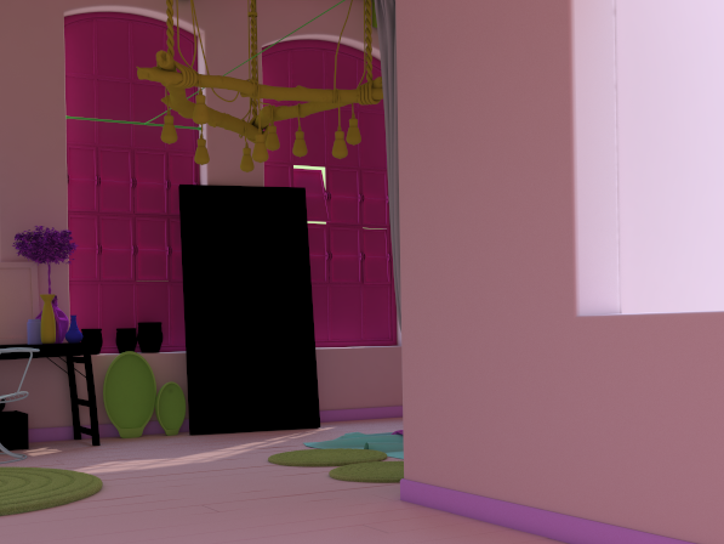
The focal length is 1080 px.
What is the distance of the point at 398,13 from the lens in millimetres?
5598

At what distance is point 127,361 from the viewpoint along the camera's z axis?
9.31 metres

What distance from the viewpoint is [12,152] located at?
29.8ft

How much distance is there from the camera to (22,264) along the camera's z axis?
9.02 metres

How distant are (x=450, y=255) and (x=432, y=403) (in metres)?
0.74

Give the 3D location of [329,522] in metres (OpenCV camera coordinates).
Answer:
(-0.15, 1.15, 4.91)

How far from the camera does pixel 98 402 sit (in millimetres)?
9295

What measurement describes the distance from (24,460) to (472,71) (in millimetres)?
4553

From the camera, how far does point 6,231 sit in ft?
29.6

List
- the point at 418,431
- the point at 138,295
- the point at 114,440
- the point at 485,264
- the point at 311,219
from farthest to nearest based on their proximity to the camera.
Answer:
the point at 311,219
the point at 138,295
the point at 114,440
the point at 418,431
the point at 485,264

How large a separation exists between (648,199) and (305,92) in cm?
299

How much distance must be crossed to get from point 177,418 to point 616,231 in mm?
5837

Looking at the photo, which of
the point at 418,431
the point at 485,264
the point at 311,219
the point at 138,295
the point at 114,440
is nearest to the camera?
the point at 485,264

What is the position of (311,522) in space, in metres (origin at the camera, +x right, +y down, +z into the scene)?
(-0.23, 1.15, 4.93)

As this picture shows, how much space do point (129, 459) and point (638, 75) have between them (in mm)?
4662

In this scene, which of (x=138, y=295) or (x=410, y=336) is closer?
(x=410, y=336)

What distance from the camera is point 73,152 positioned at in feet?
31.3

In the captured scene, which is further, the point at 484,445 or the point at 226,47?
the point at 226,47

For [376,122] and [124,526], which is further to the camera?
[376,122]

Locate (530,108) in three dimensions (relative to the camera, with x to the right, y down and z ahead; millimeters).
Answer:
(719, -694, 4587)

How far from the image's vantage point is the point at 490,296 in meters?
4.83

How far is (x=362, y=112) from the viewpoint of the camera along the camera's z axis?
1090 centimetres

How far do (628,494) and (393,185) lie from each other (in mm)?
2266
